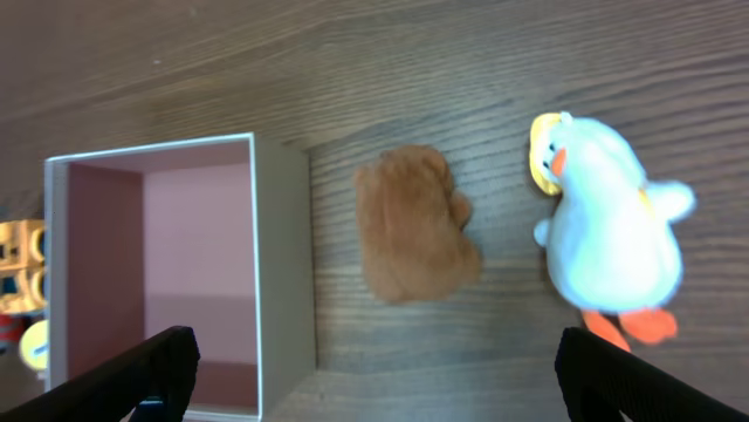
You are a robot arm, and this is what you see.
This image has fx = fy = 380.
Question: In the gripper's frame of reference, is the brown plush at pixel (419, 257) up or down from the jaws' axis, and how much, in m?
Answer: 0.056 metres down

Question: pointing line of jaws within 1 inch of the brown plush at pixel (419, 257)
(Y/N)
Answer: N

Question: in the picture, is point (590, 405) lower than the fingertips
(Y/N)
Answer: Y

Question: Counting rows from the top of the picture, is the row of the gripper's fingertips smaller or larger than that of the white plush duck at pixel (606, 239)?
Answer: larger

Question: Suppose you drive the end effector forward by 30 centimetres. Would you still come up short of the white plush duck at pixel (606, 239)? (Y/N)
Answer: N

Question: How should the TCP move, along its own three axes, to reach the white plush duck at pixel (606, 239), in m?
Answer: 0.132 metres to the right, 0.032 metres down, 0.115 metres forward

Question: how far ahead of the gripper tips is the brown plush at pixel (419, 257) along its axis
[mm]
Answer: ~135 millimetres

